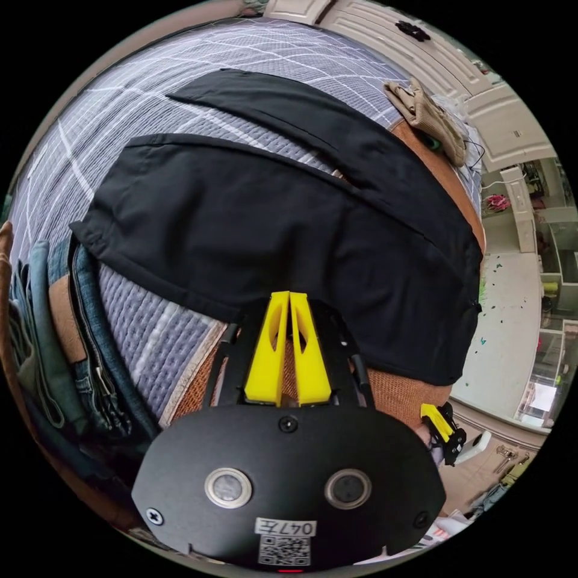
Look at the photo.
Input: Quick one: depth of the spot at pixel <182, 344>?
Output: 29.5 cm, roughly.
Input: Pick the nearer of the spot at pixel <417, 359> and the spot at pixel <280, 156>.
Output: The spot at pixel <280, 156> is closest.
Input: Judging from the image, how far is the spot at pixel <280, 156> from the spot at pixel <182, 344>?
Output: Roughly 47.8 cm in a straight line.
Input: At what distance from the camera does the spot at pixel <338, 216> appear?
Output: 38.4 cm, roughly.
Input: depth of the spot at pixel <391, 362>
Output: Roughly 45.7 cm from the viewpoint.
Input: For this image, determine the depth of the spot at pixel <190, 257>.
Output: Maybe 29.2 cm.
